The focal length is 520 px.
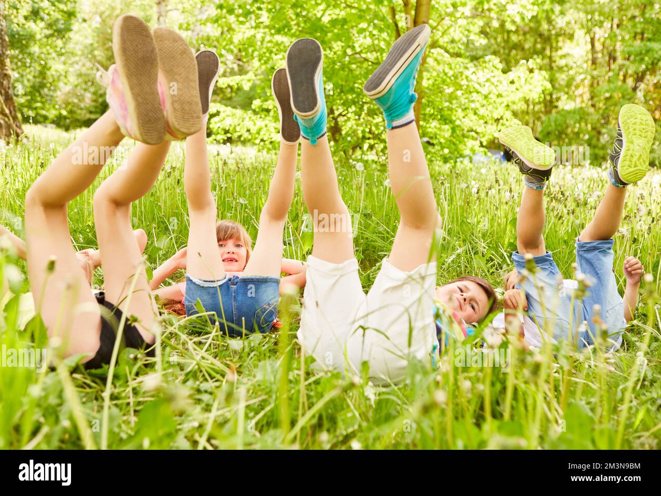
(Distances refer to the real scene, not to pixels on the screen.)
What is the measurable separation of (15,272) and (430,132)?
5.19 m

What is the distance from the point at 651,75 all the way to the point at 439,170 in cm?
1177

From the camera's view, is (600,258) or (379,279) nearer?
(379,279)

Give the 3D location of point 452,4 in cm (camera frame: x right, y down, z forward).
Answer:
(137, -272, 581)

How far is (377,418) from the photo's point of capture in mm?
1449

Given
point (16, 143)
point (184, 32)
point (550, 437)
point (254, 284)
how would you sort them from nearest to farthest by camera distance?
point (550, 437) < point (254, 284) < point (16, 143) < point (184, 32)

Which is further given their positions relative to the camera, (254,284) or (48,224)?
(254,284)

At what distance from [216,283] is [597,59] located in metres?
17.1

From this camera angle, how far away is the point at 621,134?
251cm

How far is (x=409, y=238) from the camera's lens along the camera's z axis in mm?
1728

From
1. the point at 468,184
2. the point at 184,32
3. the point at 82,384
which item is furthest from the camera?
the point at 184,32

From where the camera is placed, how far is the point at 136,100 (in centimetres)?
147

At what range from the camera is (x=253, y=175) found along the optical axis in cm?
460

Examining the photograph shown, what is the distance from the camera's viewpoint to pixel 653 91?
13294 mm

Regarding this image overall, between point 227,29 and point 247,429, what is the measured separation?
20.0 ft

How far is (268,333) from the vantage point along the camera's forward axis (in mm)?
2226

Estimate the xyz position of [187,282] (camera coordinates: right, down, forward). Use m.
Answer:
(-0.61, 0.15, 2.20)

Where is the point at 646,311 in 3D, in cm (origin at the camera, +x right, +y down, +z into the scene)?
(168, 34, 276)

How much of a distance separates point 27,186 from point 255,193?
162cm

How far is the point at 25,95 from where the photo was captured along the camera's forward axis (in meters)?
17.5

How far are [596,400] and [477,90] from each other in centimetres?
517

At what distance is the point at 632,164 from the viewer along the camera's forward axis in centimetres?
235

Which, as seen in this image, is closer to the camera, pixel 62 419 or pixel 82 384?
pixel 62 419
